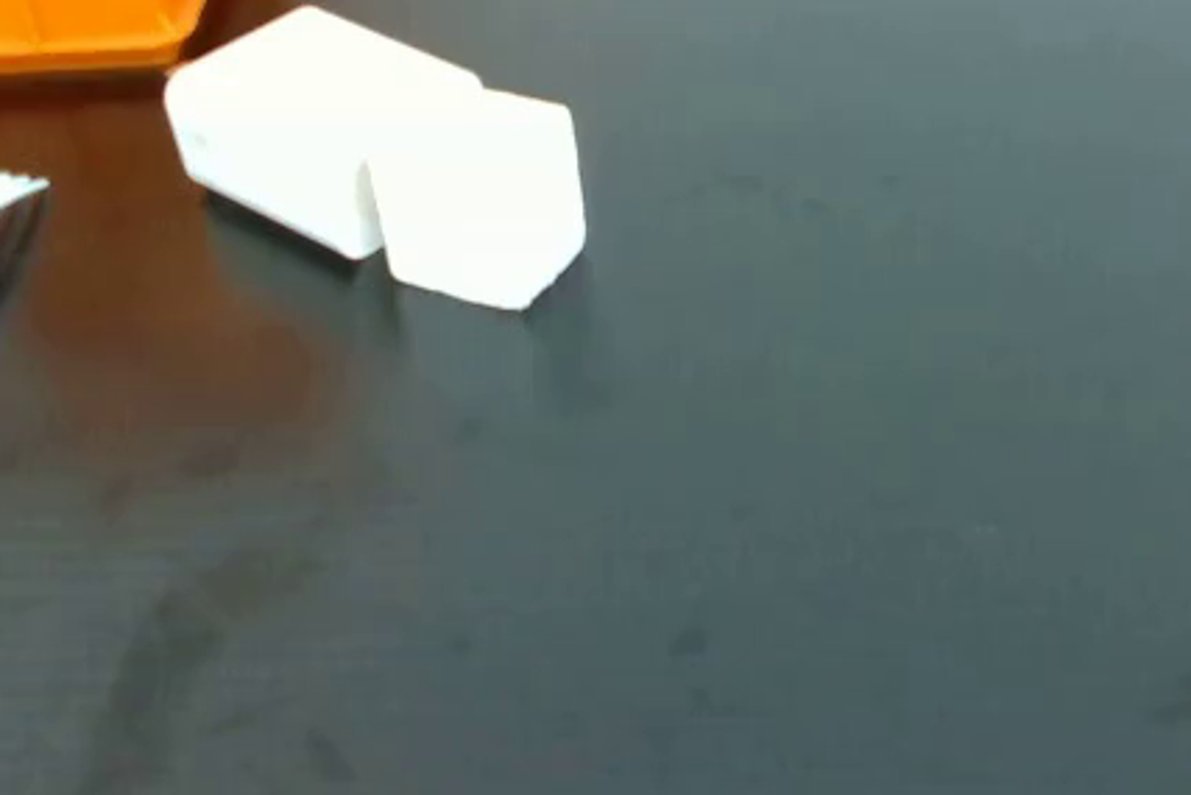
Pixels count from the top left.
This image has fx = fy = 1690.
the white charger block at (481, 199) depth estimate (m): 0.33
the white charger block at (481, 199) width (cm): 4
